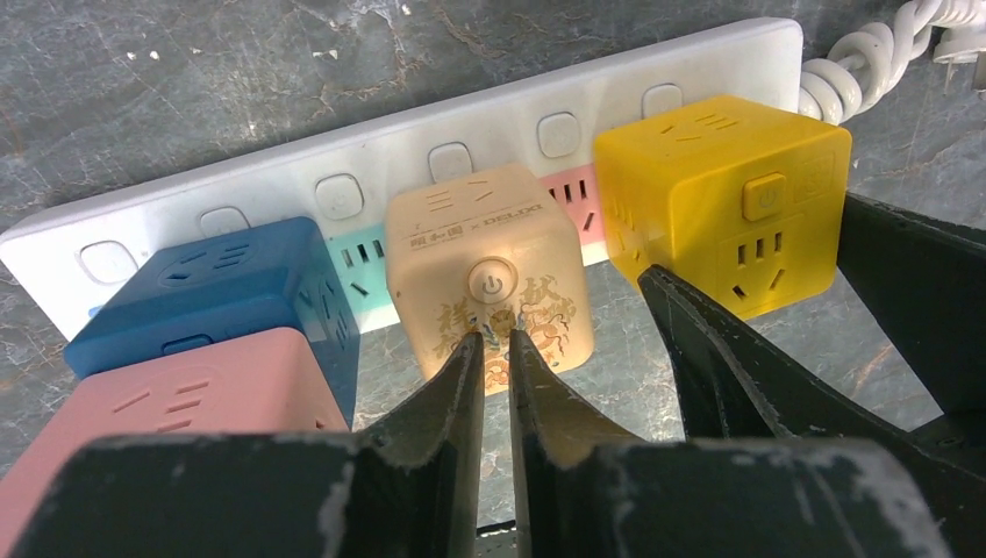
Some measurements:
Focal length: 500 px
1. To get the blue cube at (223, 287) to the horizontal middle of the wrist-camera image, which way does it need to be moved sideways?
Right
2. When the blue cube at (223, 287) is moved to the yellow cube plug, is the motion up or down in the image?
Up
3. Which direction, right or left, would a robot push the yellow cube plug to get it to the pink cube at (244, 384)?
Left
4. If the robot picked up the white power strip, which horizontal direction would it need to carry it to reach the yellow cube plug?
Right
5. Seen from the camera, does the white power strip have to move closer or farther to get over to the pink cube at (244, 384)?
Closer
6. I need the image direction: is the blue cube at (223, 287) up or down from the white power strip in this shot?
Down
